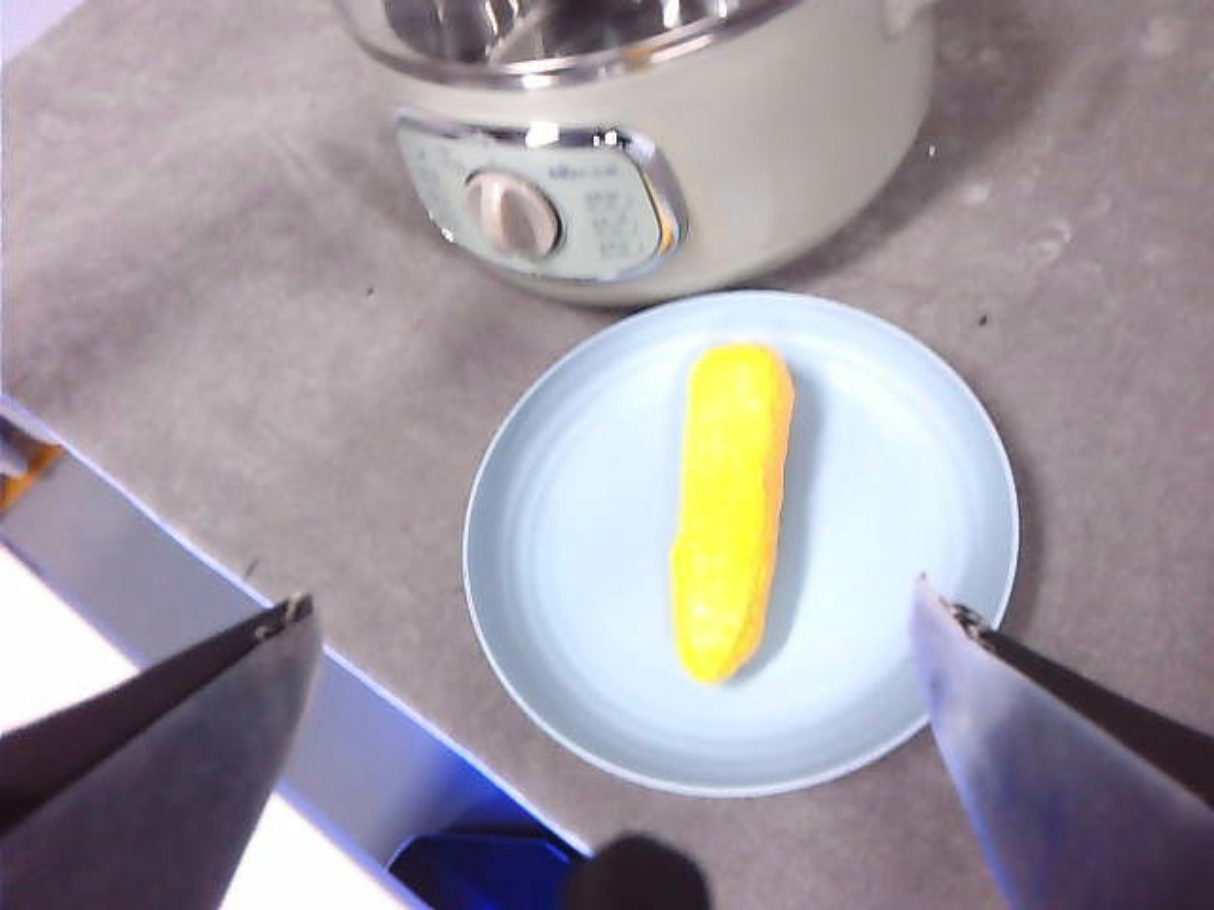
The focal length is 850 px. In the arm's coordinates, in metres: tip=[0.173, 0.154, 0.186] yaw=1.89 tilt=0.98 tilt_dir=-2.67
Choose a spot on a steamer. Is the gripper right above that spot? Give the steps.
Steamer: pixel (797, 133)
Spot straight below the gripper: (731, 831)
Error right in the picture ≈ 0.047 m
Error up in the picture ≈ 0.219 m
Picture right, in the arm's axes = (cos(yaw), sin(yaw)) = (cos(1.89), sin(1.89)) = (-0.314, 0.949)
Picture up, in the arm's axes = (-sin(yaw), cos(yaw)) = (-0.949, -0.314)
Move = error right × picture right + error up × picture up = 0.047 × (-0.314, 0.949) + 0.219 × (-0.949, -0.314) = (-0.223, -0.024) m
New position = tip + move = (0.173, 0.154) + (-0.223, -0.024) = (-0.050, 0.130) m
Distance to move = √((-0.223)² + (-0.024)²) = 0.224 m
Lined up (within 0.02 m)? 0.224 ≥ 0.02, so no
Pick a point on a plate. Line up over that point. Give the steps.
Plate: pixel (892, 493)
Spot straight below the gripper: (731, 831)
Error right in the picture ≈ 0.069 m
Error up in the picture ≈ 0.113 m
Picture right, in the arm's axes = (cos(yaw), sin(yaw)) = (cos(1.89), sin(1.89)) = (-0.314, 0.949)
Picture up, in the arm's axes = (-sin(yaw), cos(yaw)) = (-0.949, -0.314)
Move = error right × picture right + error up × picture up = 0.069 × (-0.314, 0.949) + 0.113 × (-0.949, -0.314) = (-0.129, 0.030) m
New position = tip + move = (0.173, 0.154) + (-0.129, 0.030) = (0.044, 0.184) m
Distance to move = √((-0.129)² + 0.030²) = 0.132 m
Lined up to begin with (within 0.02 m)? 0.132 ≥ 0.02, so no
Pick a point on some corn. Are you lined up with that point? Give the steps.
Corn: pixel (738, 501)
Spot straight below the gripper: (731, 831)
Error right in the picture ≈ 0.013 m
Error up in the picture ≈ 0.100 m
Picture right, in the arm's axes = (cos(yaw), sin(yaw)) = (cos(1.89), sin(1.89)) = (-0.314, 0.949)
Picture up, in the arm's axes = (-sin(yaw), cos(yaw)) = (-0.949, -0.314)
Move = error right × picture right + error up × picture up = 0.013 × (-0.314, 0.949) + 0.100 × (-0.949, -0.314) = (-0.099, -0.019) m
New position = tip + move = (0.173, 0.154) + (-0.099, -0.019) = (0.074, 0.135) m
Distance to move = √((-0.099)² + (-0.019)²) = 0.101 m
Lined up (within 0.02 m)? 0.101 ≥ 0.02, so no
